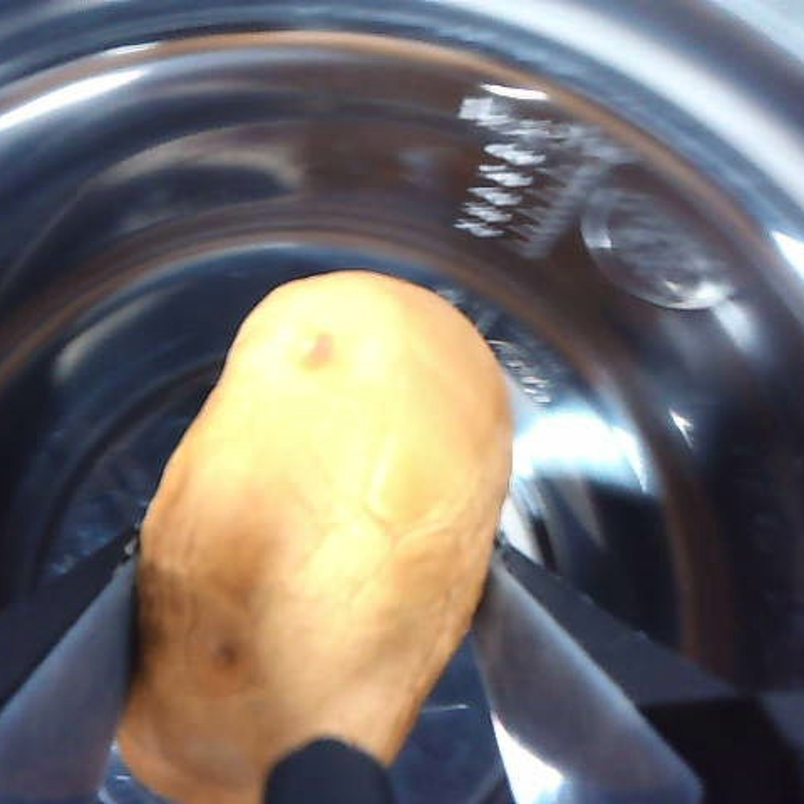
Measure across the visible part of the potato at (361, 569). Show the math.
Real size ≈ 4.8 cm
Endpoints: (158, 489), (472, 614)
Apparent size = sqrt((472 - 158)^2 + (614 - 489)^2) = 338 px
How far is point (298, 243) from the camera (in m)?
0.186
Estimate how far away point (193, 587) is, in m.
0.097
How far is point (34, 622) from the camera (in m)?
0.093
